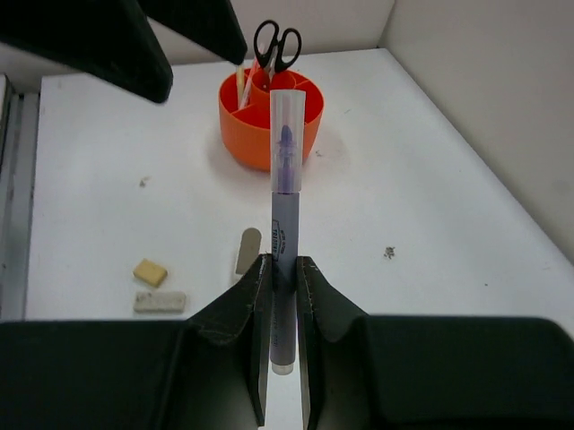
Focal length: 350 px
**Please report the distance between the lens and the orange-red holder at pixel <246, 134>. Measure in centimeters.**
46.7 centimeters

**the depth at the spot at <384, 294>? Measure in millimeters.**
442 millimeters

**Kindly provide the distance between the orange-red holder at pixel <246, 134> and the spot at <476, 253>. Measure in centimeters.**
36.1 centimeters

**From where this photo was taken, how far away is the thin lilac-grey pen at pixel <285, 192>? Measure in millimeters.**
137 millimeters

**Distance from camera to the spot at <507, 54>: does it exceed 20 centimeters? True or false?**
true

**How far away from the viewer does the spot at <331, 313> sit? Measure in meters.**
0.083 meters

